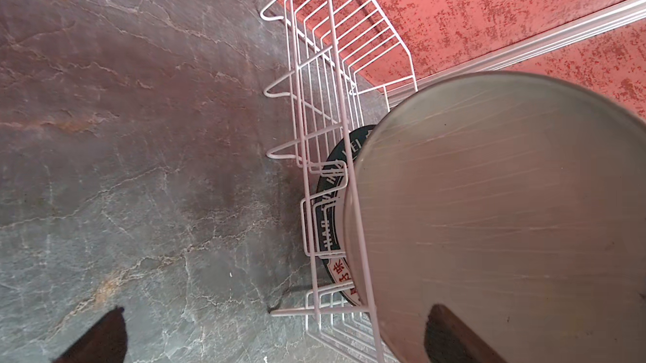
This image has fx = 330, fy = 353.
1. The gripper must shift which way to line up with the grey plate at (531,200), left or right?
right
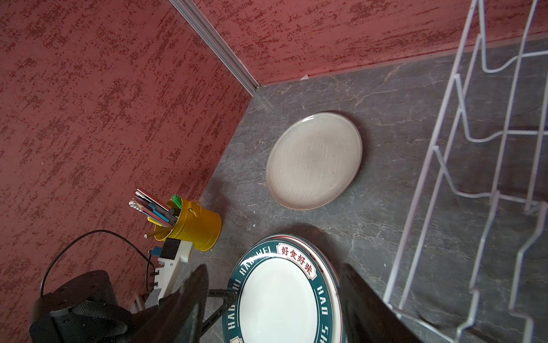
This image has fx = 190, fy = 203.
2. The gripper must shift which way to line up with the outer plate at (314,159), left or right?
right
